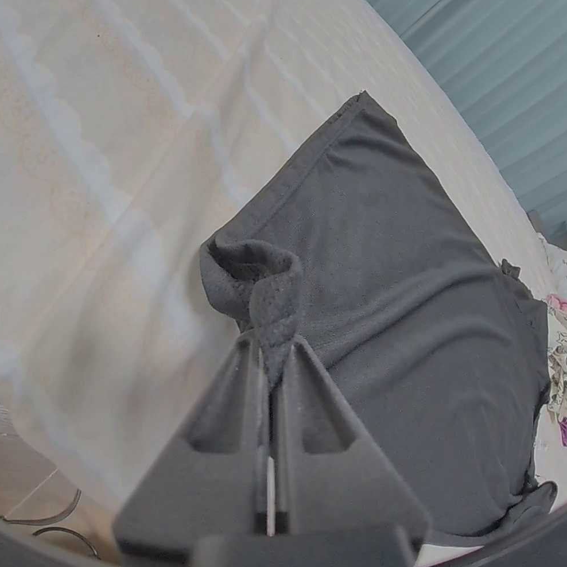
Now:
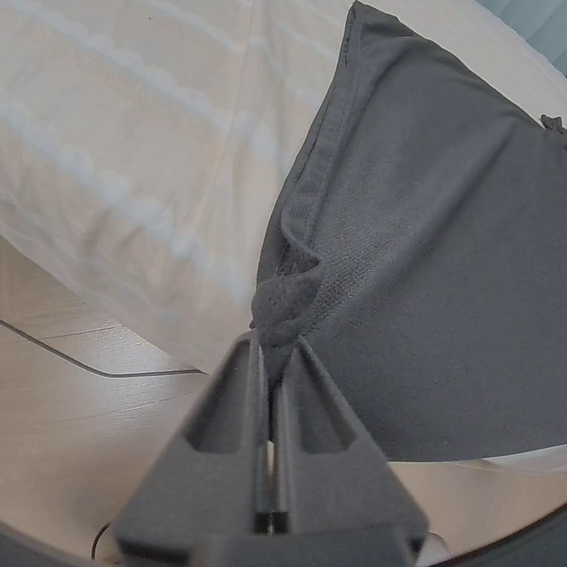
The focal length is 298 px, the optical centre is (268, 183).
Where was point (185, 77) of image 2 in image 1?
[96, 128]
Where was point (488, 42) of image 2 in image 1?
[467, 169]
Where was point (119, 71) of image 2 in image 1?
[20, 92]
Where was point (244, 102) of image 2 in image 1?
[151, 190]
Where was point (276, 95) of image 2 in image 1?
[201, 191]
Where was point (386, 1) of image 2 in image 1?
[382, 100]
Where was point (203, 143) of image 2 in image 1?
[72, 234]
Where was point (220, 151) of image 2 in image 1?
[90, 253]
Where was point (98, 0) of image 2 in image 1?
out of view
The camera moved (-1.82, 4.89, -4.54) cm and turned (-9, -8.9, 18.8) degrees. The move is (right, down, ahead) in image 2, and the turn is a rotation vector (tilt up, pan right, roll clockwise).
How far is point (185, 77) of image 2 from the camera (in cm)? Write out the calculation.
Same point in image 1: (96, 128)
Lens distortion: too large to triangulate
Depth by eye ≈ 19.3 cm
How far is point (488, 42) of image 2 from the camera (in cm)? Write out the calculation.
Same point in image 1: (467, 169)
Lens distortion: too large to triangulate
Depth by eye ≈ 56.9 cm
